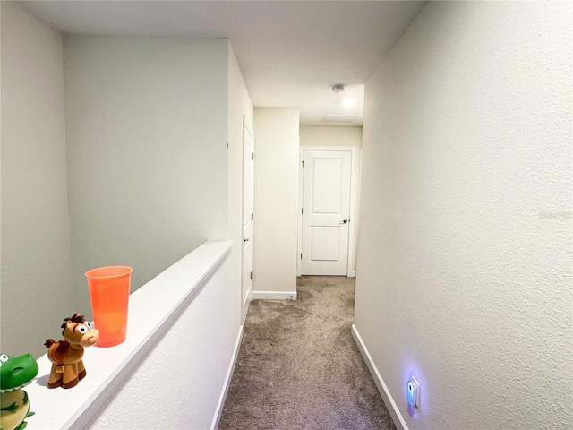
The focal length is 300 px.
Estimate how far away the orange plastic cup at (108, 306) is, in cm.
69.9
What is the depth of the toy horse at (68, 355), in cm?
56.1
